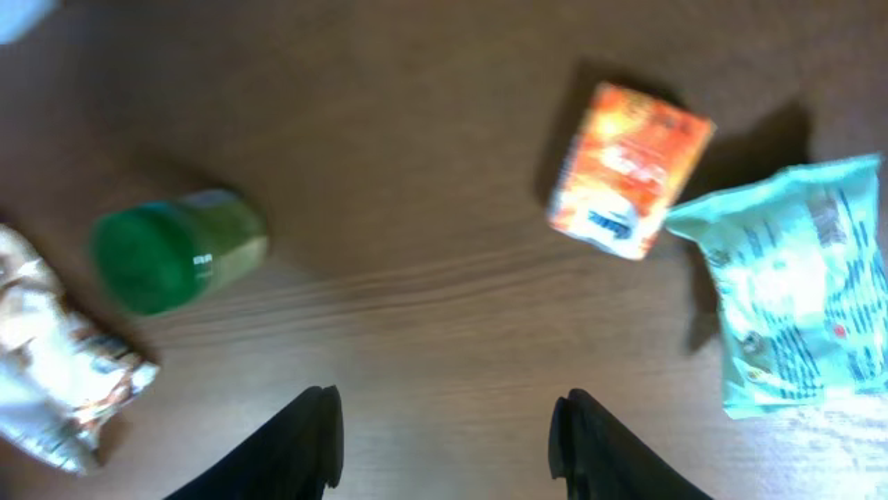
does the green-lidded jar seen at <181, 245> fall within 14 centimetres of gripper tips
Yes or no?
=> No.
find the forward offset of the PanTree rice pouch seen at <781, 229> from the fingertips along the tool axis
Round it.
=> 13 centimetres more.
how much do we shift the wrist sideways to center the fingers on the PanTree rice pouch seen at <781, 229>
Round it.
=> Roughly 16 centimetres right.
